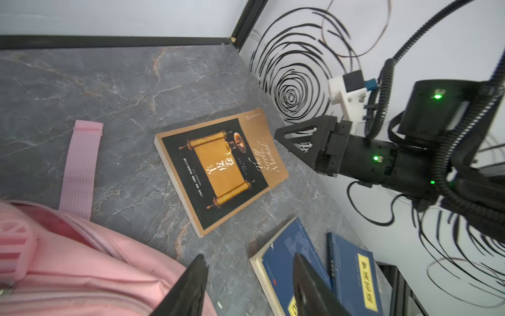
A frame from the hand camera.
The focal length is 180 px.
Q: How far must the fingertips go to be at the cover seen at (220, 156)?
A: 21.3 cm
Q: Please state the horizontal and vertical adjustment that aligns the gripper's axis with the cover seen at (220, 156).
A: left by 4.7 cm, down by 3.7 cm
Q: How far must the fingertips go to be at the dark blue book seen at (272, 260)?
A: 19.7 cm
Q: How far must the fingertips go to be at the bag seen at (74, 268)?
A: 15.2 cm
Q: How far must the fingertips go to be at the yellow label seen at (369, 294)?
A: 41.1 cm
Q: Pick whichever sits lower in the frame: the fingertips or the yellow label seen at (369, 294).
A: the yellow label seen at (369, 294)
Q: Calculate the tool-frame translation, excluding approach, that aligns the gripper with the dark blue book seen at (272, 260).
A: right by 3.5 cm, down by 15.7 cm
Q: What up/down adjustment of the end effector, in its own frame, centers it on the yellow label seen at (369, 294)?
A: down by 29.9 cm
